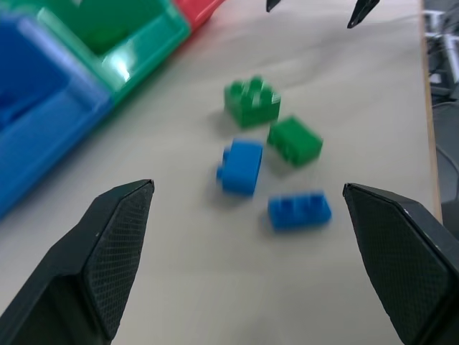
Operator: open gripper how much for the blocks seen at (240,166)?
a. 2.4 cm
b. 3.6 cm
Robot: a. 2.4 cm
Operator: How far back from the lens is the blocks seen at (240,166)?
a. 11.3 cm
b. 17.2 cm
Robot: b. 17.2 cm
